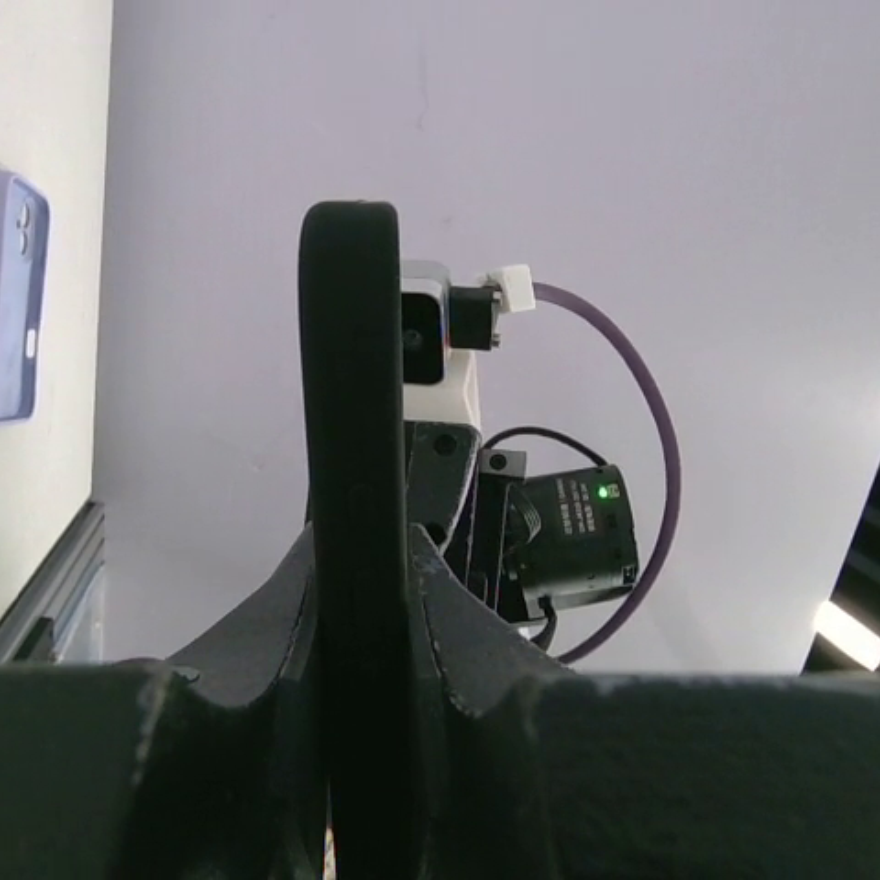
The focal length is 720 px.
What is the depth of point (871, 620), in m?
2.819
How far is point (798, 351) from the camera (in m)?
0.820
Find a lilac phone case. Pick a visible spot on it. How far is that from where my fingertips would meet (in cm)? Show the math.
Where the fingertips would meet: at (367, 534), depth ≈ 14.9 cm
Lilac phone case: at (0, 371), depth ≈ 44.1 cm
Ahead = object depth - fingertip depth = 44.1 - 14.9 = 29.2 cm
Right of the fingertips ≈ -23.0 cm
Down from the fingertips ≈ -6.7 cm
Distance = √(ahead² + right² + down²) = √(29.2² + (-23.0)² + (-6.7)²) = 37.8 cm
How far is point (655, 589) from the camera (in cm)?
90.5
